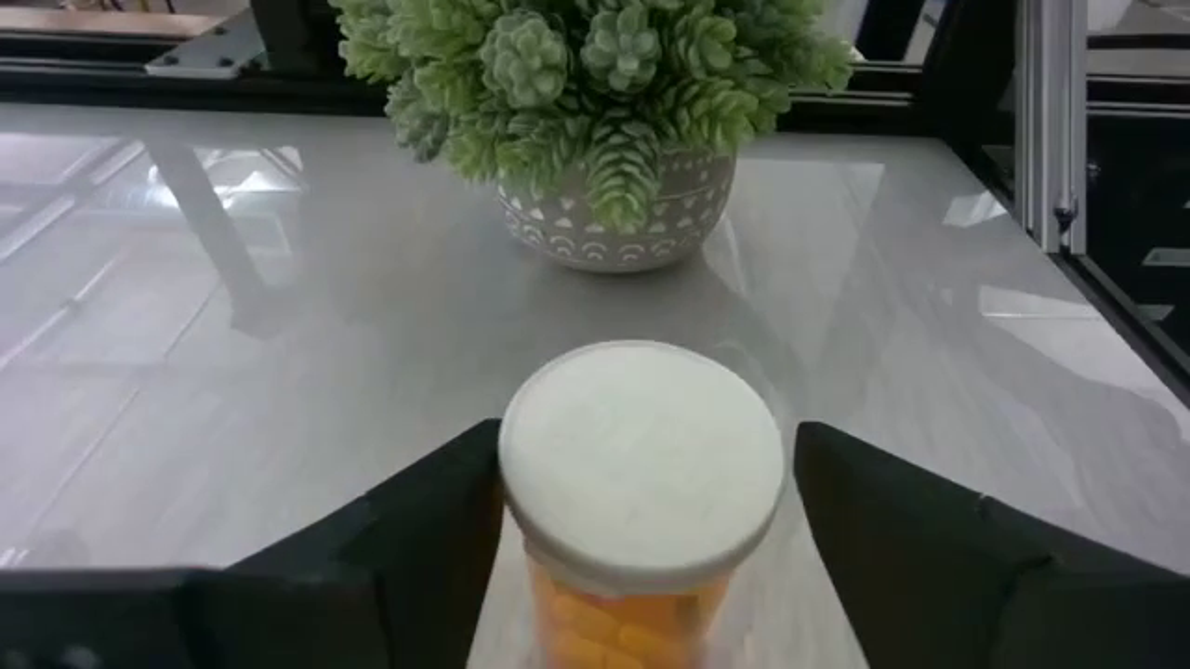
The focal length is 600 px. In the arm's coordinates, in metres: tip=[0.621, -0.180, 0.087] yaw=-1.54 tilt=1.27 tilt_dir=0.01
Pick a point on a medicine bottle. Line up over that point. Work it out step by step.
Medicine bottle: pixel (640, 463)
Where the gripper would land: (656, 445)
Error right in the picture ≈ -0.004 m
Error up in the picture ≈ -0.015 m
Picture right, in the arm's axes = (cos(yaw), sin(yaw)) = (cos(-1.54), sin(-1.54)) = (0.031, -1.000)
Picture up, in the arm's axes = (-sin(yaw), cos(yaw)) = (1.000, 0.031)
Move = error right × picture right + error up × picture up = -0.004 × (0.031, -1.000) + (-0.015) × (1.000, 0.031) = (-0.015, 0.004) m
Goal = tip + move = (0.621, -0.180) + (-0.015, 0.004) = (0.606, -0.176) m
Length of the move = √((-0.015)² + 0.004²) = 0.016 m
Lined up before the move (within 0.02 m)? 0.016 < 0.02, so yes
